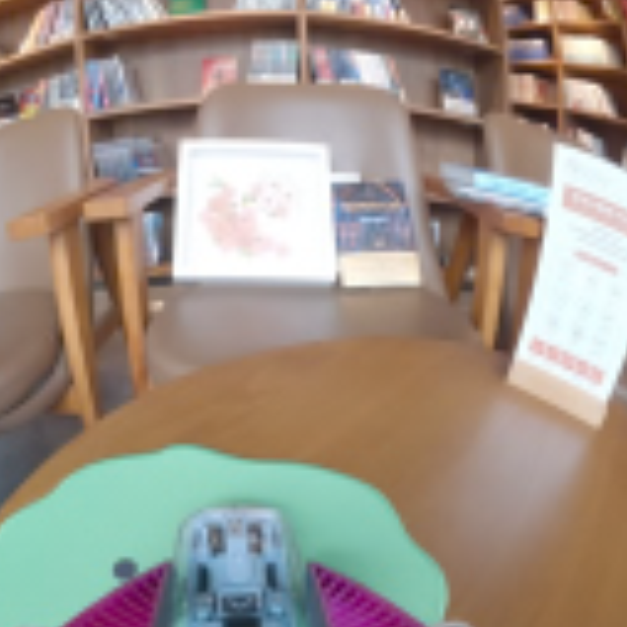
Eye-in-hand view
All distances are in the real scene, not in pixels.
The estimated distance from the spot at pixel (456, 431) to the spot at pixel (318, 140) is 740 mm.
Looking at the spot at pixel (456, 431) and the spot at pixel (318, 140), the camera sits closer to the spot at pixel (456, 431).
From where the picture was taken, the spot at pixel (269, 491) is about 243 mm away.
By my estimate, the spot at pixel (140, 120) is 1750 mm from the camera.
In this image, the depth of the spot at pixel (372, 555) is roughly 206 mm.
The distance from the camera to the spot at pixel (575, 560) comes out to 200 mm.
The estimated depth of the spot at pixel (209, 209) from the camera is 800 mm.
